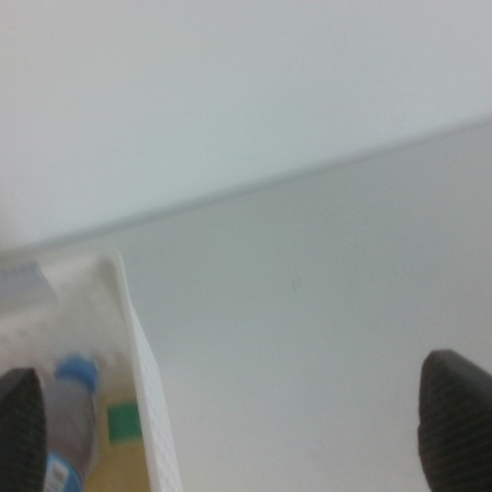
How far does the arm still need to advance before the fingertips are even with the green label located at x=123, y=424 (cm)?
27.9 cm
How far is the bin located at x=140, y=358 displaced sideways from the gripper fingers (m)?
0.048 m left
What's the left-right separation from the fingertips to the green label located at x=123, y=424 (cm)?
7.5 cm left
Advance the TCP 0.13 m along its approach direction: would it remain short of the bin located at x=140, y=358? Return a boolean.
True
